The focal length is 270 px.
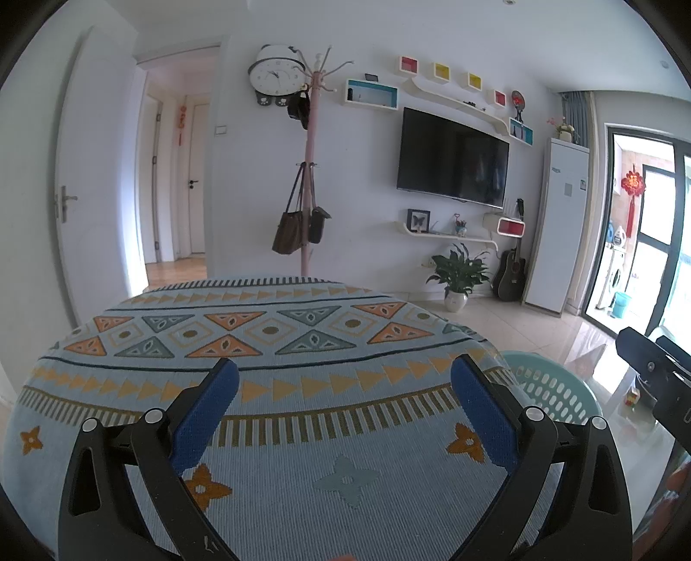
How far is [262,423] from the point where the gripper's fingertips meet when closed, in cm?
10.7

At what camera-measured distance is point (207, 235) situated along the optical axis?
5.364 ft

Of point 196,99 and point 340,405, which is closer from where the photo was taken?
point 340,405

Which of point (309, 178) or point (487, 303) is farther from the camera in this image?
point (487, 303)

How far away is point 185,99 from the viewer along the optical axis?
217.5cm

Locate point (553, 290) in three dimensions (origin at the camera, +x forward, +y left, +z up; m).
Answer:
(2.014, -2.024, -0.044)

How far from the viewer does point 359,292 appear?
0.407m

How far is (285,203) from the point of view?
1654mm

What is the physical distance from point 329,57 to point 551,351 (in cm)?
264.2

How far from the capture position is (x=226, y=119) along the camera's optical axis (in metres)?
1.372

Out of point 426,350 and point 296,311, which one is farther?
point 296,311

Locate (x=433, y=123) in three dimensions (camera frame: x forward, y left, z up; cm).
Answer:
(160.1, -64.4, 119.1)

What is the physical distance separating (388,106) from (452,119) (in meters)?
0.551

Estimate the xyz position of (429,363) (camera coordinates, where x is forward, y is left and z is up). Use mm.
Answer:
(260, -88, -80)

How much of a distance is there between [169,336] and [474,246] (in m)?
2.302

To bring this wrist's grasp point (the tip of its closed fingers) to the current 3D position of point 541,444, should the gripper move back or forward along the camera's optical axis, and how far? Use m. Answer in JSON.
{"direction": "back", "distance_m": 0.082}

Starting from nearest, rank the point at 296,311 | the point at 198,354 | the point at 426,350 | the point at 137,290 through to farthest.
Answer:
the point at 198,354 < the point at 426,350 < the point at 296,311 < the point at 137,290

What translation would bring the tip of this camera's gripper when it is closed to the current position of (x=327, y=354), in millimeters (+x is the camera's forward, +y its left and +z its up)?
(139, 19, -36)

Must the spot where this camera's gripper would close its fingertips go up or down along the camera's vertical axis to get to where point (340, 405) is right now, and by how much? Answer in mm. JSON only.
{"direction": "down", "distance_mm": 64}

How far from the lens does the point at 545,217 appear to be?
1.894m

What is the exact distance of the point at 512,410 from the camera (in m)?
0.069

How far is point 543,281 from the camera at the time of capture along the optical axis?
2.060 m

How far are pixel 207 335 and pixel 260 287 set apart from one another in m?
0.139

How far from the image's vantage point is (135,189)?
1664 millimetres

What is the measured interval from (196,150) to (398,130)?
2400 mm

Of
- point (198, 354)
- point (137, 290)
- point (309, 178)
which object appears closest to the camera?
point (198, 354)

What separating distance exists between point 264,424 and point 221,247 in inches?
68.53
